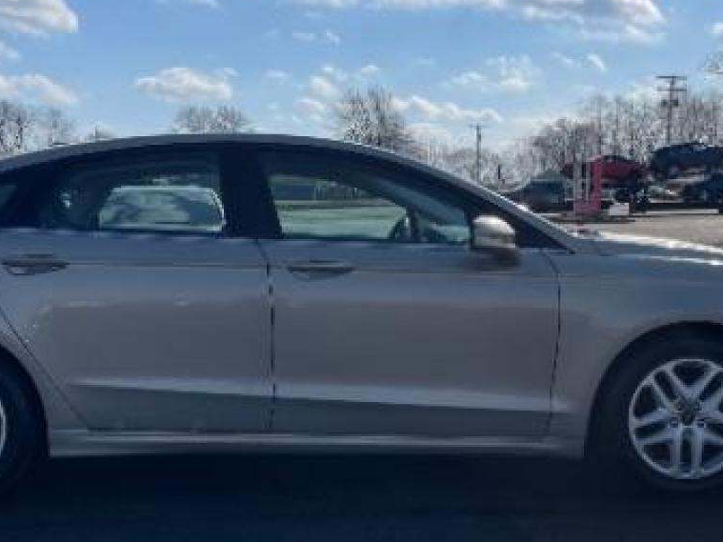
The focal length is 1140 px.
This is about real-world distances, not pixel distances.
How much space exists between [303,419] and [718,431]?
187 centimetres

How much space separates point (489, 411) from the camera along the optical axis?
503cm

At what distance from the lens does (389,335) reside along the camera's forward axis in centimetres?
497

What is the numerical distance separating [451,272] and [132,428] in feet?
5.10

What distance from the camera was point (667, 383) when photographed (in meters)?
5.18

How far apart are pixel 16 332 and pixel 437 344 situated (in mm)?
1827

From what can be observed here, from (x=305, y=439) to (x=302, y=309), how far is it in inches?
22.8

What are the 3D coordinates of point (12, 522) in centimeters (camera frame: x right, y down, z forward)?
(-149, 108, 477)

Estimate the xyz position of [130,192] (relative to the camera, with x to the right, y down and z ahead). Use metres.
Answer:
(-1.04, -0.35, 5.10)

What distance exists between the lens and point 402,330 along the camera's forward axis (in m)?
4.97

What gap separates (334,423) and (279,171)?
45.7 inches

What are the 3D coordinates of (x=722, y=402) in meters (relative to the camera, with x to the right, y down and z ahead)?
(1.62, 0.59, 5.21)

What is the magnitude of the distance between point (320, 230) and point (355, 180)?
334 millimetres

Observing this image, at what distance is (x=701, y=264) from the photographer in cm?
524

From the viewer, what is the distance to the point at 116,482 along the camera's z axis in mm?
5439

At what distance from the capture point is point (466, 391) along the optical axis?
5.03 metres

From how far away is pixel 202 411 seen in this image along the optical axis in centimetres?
494

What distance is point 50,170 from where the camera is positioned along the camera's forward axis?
510 centimetres
